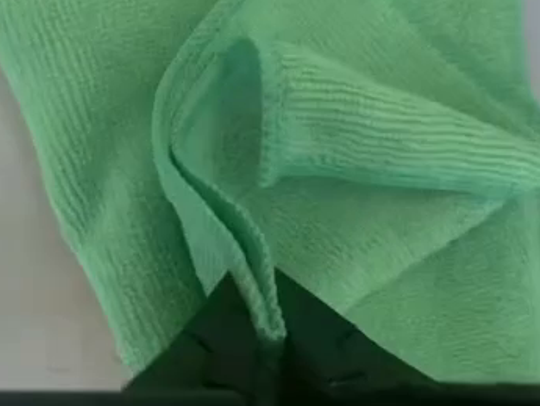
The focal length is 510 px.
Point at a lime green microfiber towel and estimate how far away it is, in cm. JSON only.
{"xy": [263, 61], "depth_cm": 11.6}
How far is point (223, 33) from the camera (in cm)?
12.5
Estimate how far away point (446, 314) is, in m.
0.151
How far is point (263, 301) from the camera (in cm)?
8.6
